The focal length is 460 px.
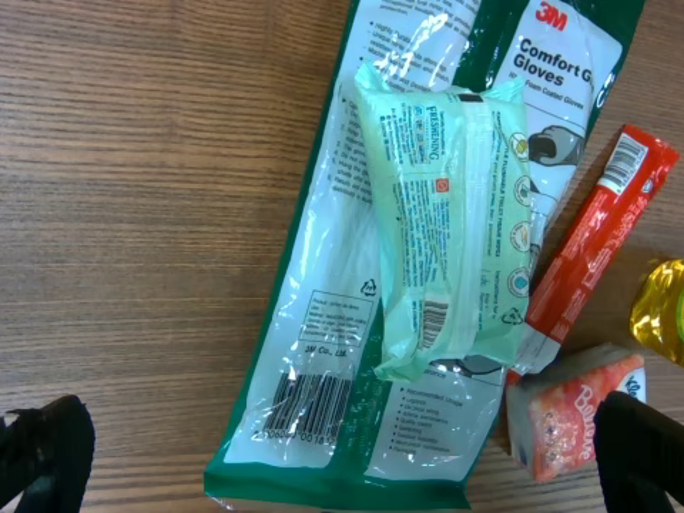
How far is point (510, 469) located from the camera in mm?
264

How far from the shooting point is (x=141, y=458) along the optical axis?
0.206m

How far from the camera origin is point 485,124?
0.595 ft

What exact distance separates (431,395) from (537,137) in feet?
0.442

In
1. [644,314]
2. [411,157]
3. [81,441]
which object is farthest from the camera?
[644,314]

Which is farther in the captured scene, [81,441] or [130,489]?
[130,489]

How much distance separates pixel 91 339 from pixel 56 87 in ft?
0.329

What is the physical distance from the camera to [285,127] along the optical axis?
202mm

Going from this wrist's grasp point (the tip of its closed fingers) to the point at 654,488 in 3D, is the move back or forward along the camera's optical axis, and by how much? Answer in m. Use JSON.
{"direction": "back", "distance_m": 0.027}

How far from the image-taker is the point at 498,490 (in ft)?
0.865

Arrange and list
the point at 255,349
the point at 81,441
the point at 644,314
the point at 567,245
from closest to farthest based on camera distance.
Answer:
1. the point at 81,441
2. the point at 255,349
3. the point at 567,245
4. the point at 644,314

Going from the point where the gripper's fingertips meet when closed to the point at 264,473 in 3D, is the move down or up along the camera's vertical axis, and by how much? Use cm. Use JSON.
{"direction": "down", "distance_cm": 6.3}

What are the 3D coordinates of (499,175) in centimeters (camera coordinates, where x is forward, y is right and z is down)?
(18.6, 6.4, -3.3)

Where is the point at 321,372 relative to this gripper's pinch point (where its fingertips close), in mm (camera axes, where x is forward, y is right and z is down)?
(111, -11, 18)

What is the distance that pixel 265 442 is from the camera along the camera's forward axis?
0.203m

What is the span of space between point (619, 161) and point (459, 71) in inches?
4.21

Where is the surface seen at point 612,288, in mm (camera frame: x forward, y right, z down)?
(263, 157, 19)

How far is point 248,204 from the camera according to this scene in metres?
0.202

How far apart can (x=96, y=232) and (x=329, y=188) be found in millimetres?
96

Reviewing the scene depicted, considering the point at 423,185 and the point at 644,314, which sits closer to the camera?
the point at 423,185

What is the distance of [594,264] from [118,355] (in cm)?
23.4

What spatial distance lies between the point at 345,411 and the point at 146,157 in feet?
0.460

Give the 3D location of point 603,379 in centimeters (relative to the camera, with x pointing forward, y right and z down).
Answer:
(23.9, 13.8, 6.5)

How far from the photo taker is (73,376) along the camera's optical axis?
194 mm

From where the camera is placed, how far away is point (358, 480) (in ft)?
0.730

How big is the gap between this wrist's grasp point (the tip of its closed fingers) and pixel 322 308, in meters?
0.105

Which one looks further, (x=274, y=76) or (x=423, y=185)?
(x=274, y=76)
